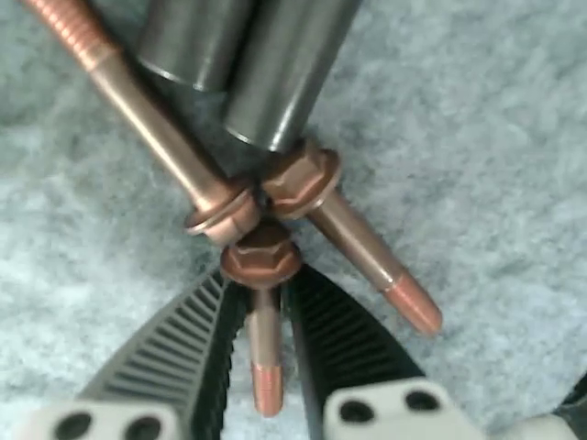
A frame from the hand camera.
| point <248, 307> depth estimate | 117mm |
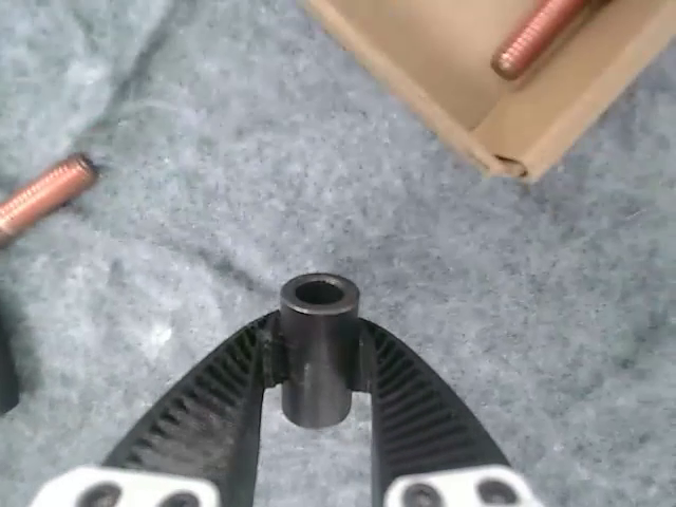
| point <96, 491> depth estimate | 70mm |
